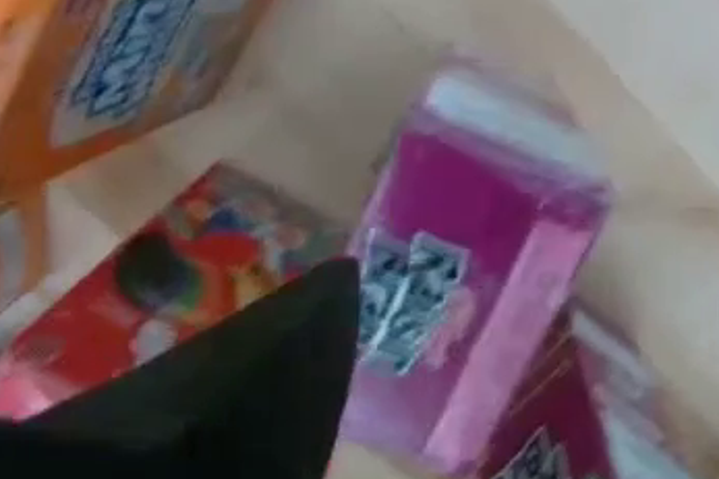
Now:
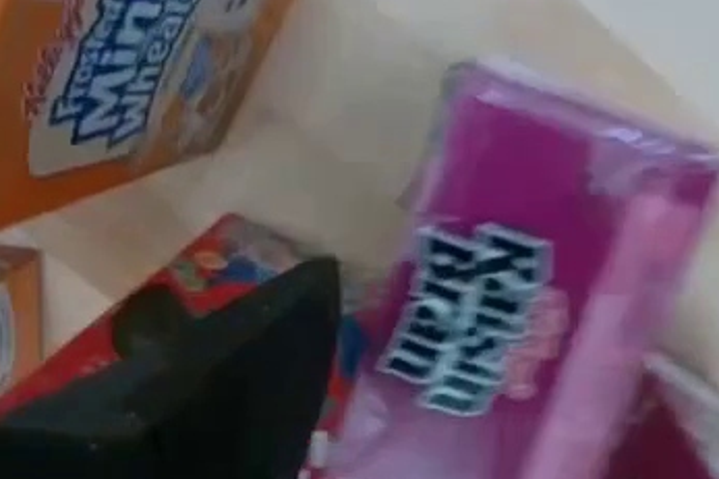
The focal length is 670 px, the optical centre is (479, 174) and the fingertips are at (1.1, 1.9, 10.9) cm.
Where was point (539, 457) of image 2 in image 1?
[449, 413]
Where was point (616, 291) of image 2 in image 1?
[516, 293]
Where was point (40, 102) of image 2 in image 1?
[64, 91]
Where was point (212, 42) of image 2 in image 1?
[209, 22]
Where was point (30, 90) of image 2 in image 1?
[56, 84]
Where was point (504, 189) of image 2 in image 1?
[437, 207]
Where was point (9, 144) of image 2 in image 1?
[38, 127]
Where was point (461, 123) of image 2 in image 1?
[407, 152]
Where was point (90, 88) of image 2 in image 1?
[104, 74]
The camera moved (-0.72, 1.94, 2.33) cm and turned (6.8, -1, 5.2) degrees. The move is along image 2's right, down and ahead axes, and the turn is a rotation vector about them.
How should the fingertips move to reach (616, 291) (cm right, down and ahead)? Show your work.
Match in image 1: (516, 293)
Lens distortion: small
With the camera's turn undone = (516, 293) rotated by (-6.8, 1, -5.2) degrees = (544, 373)
Shift in y = 373 - 291 = 82 px
Pixels from centre = 373 - 174 = 199 px
Depth = (focal length · move down - pixels from centre · move ahead) / shift = (670 · 1.94 - 199 · 2.33) / 82 = (1299.8 - 463.67) / 82 = 836.13 / 82 = 10.2 cm
Right of the camera = (x - centre x) · depth / focal length = (616 - 479) · 10.2 / 670 = 2.1 cm
Down from the camera = (y - centre y) · depth / focal length = (291 - 174) · 10.2 / 670 = 1.8 cm
From the fingertips = (right, down, depth) - fingertips = (2.1, 1.8, 10.2) - (1.1, 1.9, 10.9) = (1.0, -0.1, -0.7) cm
Would the fingertips close on that exact spot? yes
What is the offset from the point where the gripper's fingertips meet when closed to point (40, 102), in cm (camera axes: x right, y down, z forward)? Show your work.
Match in image 1: (64, 91)
Lens distortion: small
With the camera's turn undone = (64, 91) rotated by (-6.8, 1, -5.2) degrees = (80, 208)
Shift in y = 208 - 102 = 106 px
Pixels from centre = 208 - 174 = 34 px
Depth = (focal length · move down - pixels from centre · move ahead) / shift = (670 · 1.94 - 34 · 2.33) / 106 = (1299.8 - 79.22) / 106 = 1220.58 / 106 = 11.5 cm
Right of the camera = (x - centre x) · depth / focal length = (40 - 479) · 11.5 / 670 = -7.5 cm
Down from the camera = (y - centre y) · depth / focal length = (102 - 174) · 11.5 / 670 = -1.2 cm
From the fingertips = (right, down, depth) - fingertips = (-7.5, -1.2, 11.5) - (1.1, 1.9, 10.9) = (-8.6, -3.1, 0.6) cm
Would the fingertips close on that exact spot? no
